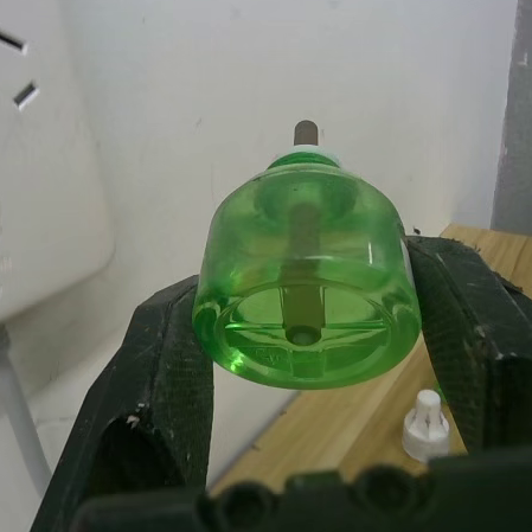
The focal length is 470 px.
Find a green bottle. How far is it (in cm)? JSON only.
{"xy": [306, 303], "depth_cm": 8.3}
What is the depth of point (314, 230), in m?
0.09
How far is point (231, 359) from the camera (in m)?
0.09
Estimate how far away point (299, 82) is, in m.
0.31
